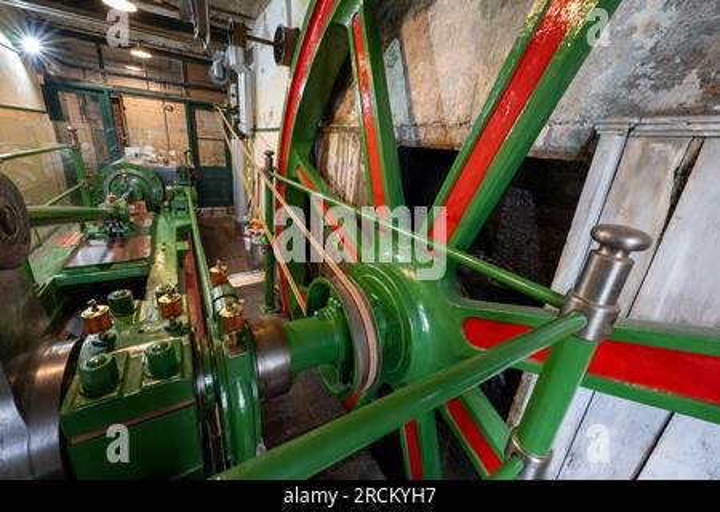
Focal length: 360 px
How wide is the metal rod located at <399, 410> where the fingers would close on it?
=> 4.7 cm
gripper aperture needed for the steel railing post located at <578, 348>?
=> 5.6 cm
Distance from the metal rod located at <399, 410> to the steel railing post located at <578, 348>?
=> 36.3 cm
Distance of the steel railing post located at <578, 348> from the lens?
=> 65.6 cm
